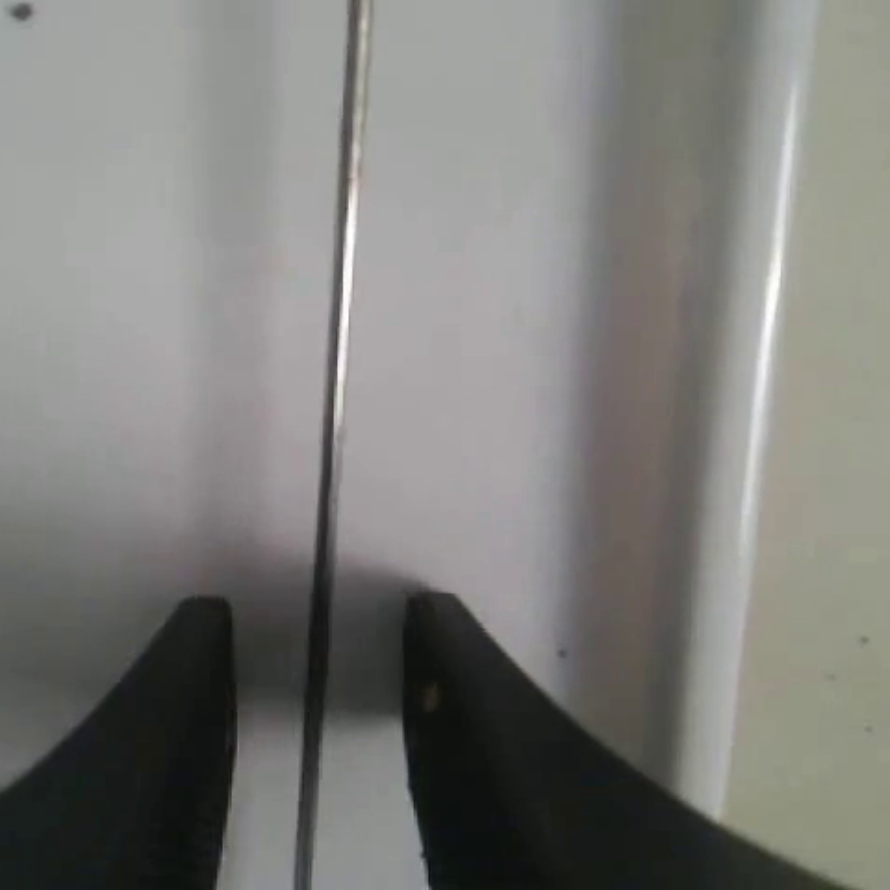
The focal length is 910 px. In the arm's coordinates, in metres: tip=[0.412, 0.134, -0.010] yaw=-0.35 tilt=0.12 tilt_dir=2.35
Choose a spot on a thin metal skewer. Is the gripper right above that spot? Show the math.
Thin metal skewer: pixel (316, 620)
Where the gripper would land: (324, 659)
Error right in the image ≈ -0.001 m
Error up in the image ≈ 0.005 m
Image right, in the arm's axes = (cos(yaw), sin(yaw)) = (cos(-0.35), sin(-0.35)) = (0.939, -0.343)
Image up, in the arm's axes = (-sin(yaw), cos(yaw)) = (0.343, 0.939)
Move = error right * image right + error up * image up = -0.001 * (0.939, -0.343) + 0.005 * (0.343, 0.939) = (0.001, 0.005) m
Goal = tip + move = (0.412, 0.134) + (0.001, 0.005) = (0.413, 0.139) m
Length of the move = sqrt(0.001^2 + 0.005^2) = 0.005 m
Lined up (within 0.02 m)? 0.005 < 0.02, so yes
